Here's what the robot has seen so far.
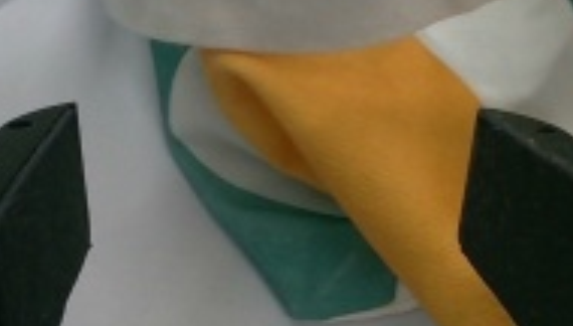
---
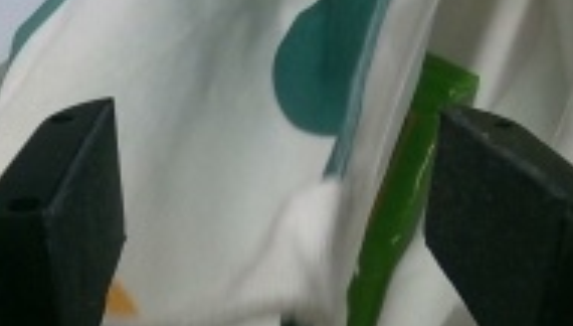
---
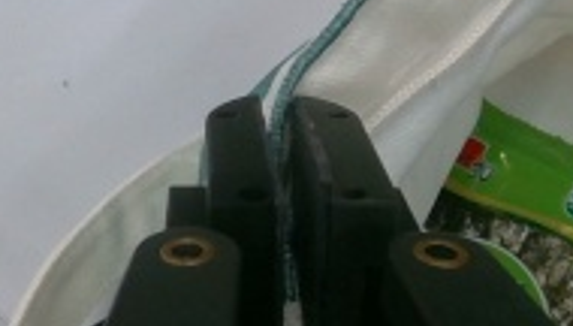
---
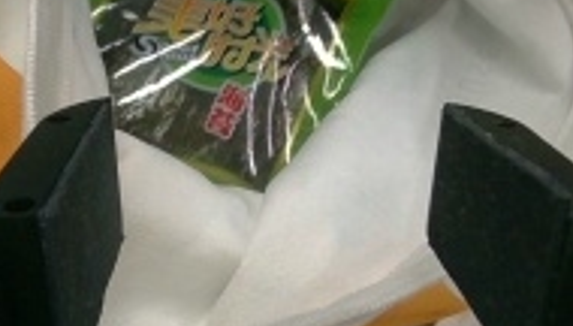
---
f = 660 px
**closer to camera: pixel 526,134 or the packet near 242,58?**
Pixel 526,134.

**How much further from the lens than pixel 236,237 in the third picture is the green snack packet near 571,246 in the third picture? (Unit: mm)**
135 mm.

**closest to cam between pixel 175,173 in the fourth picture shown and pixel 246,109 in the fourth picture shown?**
Pixel 175,173 in the fourth picture shown.

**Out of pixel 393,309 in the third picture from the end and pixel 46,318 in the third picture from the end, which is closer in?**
Pixel 46,318 in the third picture from the end.

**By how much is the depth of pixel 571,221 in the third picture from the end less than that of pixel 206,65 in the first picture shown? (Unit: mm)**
90 mm.

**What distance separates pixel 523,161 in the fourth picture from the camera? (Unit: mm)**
90 mm.

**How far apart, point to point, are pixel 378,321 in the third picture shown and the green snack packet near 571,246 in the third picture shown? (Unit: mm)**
158 mm.

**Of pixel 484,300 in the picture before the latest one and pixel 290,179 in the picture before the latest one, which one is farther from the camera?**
Pixel 290,179 in the picture before the latest one.

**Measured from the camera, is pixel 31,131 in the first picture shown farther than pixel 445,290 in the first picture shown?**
No.

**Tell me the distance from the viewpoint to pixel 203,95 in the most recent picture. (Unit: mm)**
238 mm.

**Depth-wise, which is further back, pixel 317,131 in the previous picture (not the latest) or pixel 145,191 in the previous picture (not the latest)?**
Pixel 145,191 in the previous picture (not the latest).

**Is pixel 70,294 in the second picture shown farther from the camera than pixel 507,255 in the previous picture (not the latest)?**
No.

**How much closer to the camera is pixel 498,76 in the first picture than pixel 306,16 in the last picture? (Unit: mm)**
58 mm.

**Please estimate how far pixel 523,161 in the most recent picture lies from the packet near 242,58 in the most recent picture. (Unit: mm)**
165 mm.

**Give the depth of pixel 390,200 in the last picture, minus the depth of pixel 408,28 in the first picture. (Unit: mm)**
65 mm.

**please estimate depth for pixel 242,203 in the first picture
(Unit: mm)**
222 mm.

